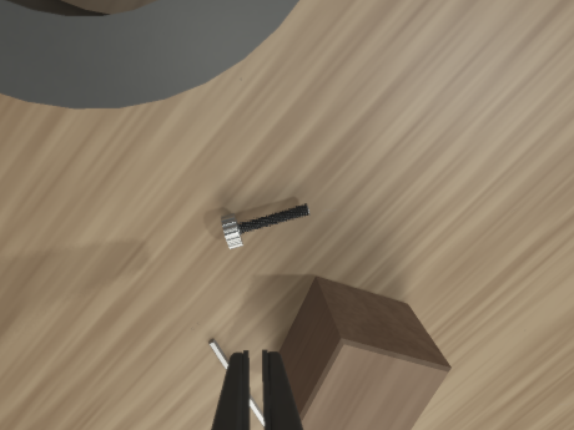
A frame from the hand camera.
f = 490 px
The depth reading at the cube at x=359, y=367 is 15.5 cm.
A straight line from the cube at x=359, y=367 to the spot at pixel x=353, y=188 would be 6.2 cm long.
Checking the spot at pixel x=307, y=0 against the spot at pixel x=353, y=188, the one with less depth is the spot at pixel x=307, y=0.
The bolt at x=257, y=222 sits 16.8 cm from the camera.
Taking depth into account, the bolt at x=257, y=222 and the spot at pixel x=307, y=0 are 7.1 cm apart.
